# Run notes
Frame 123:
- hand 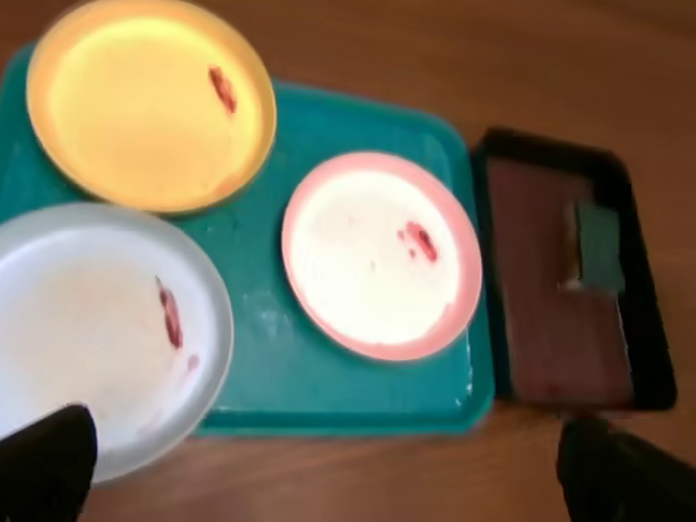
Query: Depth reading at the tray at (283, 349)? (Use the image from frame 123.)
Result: roughly 37.2 cm
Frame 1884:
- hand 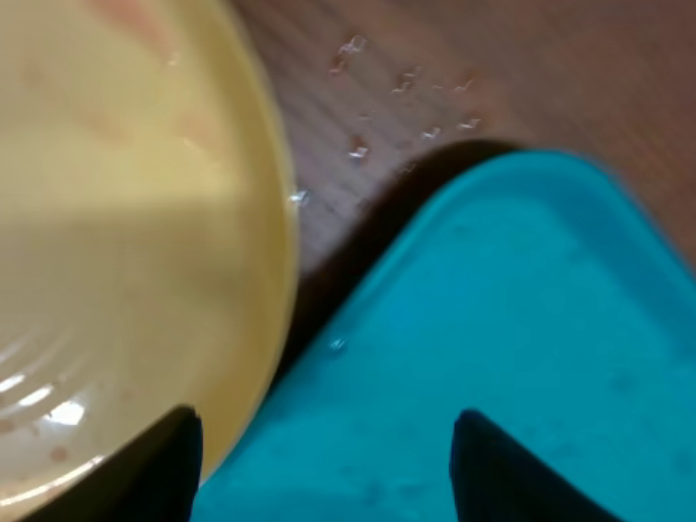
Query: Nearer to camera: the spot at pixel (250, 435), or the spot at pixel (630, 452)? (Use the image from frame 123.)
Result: the spot at pixel (630, 452)
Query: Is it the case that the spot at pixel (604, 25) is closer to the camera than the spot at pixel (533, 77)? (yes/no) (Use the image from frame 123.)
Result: no
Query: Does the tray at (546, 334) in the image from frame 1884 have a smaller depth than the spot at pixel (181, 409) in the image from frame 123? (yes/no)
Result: yes
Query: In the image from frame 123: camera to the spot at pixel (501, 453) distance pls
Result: roughly 41.8 cm
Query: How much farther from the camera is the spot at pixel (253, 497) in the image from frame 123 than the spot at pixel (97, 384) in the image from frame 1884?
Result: 20.4 cm
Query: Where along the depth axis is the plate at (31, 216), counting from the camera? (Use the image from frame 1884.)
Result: roughly 11.7 cm
